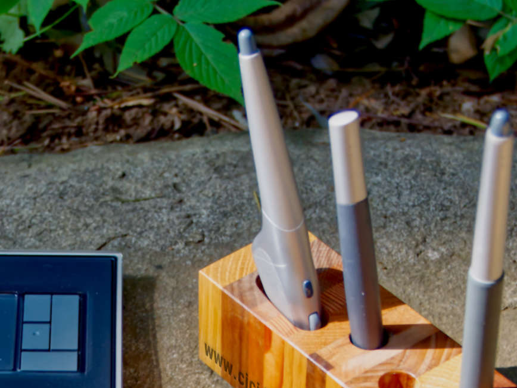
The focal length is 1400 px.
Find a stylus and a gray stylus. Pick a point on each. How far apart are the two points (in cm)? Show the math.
Stylus: at (486, 267), depth: about 45.1 cm
Gray stylus: at (276, 202), depth: about 50.9 cm
Offset in the image plane: about 6.6 cm
Depth offset = 50.9 - 45.1 = 5.8 cm
Distance = sqrt(offset in the image plane^2 + depth offset^2) = sqrt(6.6^2 + 5.8^2) = 8.8 cm
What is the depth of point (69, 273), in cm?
58.5
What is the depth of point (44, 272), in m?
0.584
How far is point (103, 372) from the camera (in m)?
0.544
